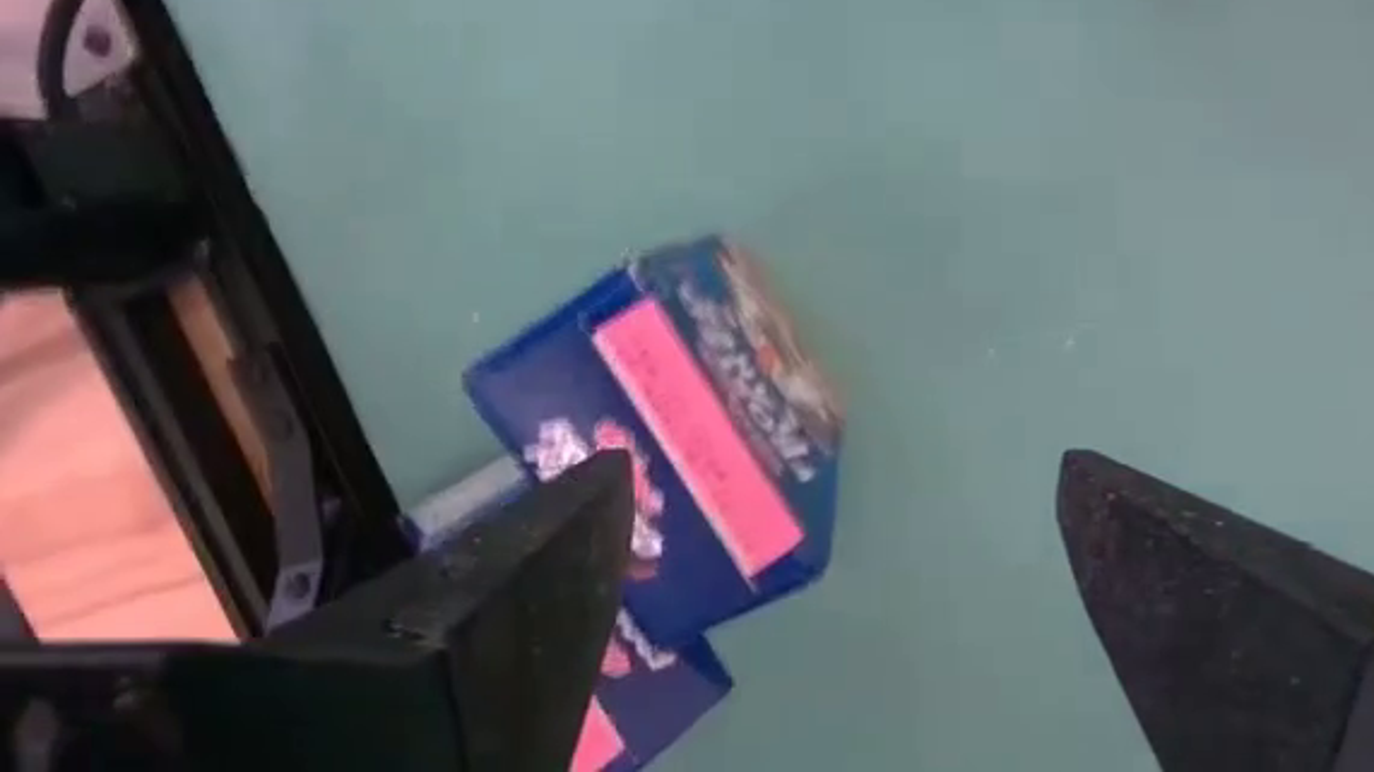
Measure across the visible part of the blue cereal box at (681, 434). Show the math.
True span ~ 6.9 cm
Edge pixels: (584, 292), (787, 590)
Apparent span = sqrt((787 - 584)**2 + (590 - 292)**2) = 361 px
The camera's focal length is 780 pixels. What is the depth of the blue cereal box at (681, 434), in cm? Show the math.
Distance from the camera = focal length * true span / apparent span = 780 * 6.9 / 361 = 14.9 cm
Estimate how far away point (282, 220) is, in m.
0.272
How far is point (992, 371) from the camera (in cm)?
26.0
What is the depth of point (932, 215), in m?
0.251
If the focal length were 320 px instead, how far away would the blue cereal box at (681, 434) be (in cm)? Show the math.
Distance from the camera = focal length * true span / apparent span = 320 * 6.9 / 361 = 6.1 cm
